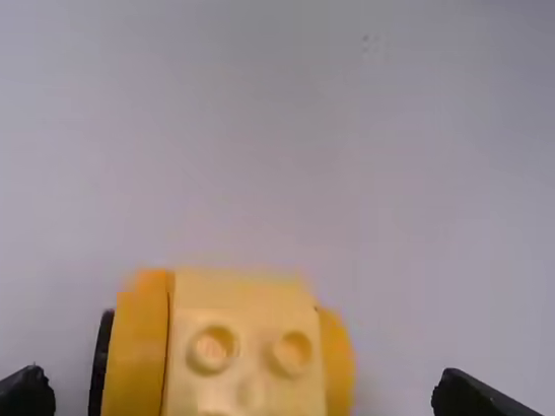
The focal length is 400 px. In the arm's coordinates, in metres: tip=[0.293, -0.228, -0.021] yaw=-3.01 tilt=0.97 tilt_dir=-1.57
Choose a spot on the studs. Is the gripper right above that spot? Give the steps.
Studs: pixel (213, 348)
Spot straight below the gripper: (241, 391)
Gap right in the picture ≈ -0.010 m
Gap up in the picture ≈ 0.004 m
Picture right, in the arm's axes = (cos(yaw), sin(yaw)) = (cos(-3.01), sin(-3.01)) = (-0.991, -0.131)
Picture up, in the arm's axes = (-sin(yaw), cos(yaw)) = (0.131, -0.991)
Move = gap right * picture right + gap up * picture up = -0.010 * (-0.991, -0.131) + 0.004 * (0.131, -0.991) = (0.010, -0.003) m
New position = tip + move = (0.293, -0.228) + (0.010, -0.003) = (0.303, -0.231) m
Distance to move = sqrt(0.010^2 + (-0.003)^2) = 0.010 m
Lined up (within 0.02 m)? 0.010 < 0.02, so yes
